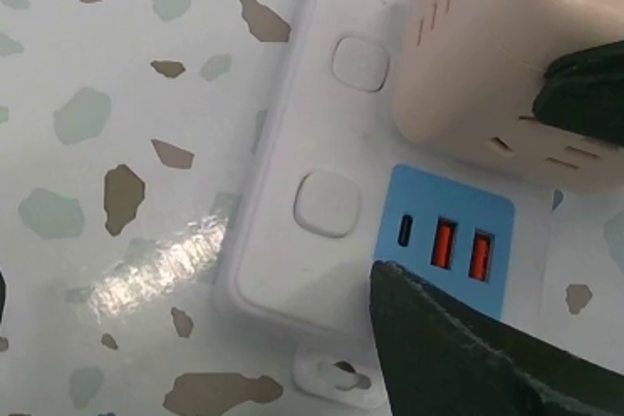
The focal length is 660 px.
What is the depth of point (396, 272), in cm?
13.2
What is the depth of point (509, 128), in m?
0.13
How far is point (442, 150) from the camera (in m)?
0.15
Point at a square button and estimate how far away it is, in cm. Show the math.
Location: (327, 200)
Endpoints: (297, 196), (358, 212)
Size in the image = √((358 − 297)² + (212 − 196)²) = 63 px
Actual size ≈ 1.6 cm
Distance = focal length × actual size ÷ size in the image = 660 × 1.6 ÷ 63 = 16.8 cm
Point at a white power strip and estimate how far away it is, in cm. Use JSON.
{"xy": [294, 275], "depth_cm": 15.4}
